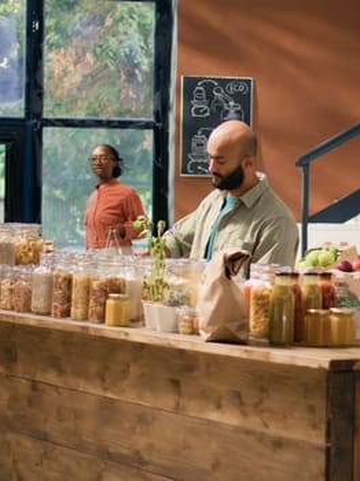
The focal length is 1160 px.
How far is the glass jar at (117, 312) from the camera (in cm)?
397.9
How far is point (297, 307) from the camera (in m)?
3.543
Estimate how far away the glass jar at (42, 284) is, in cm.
434.8
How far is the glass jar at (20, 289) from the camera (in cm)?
447.3
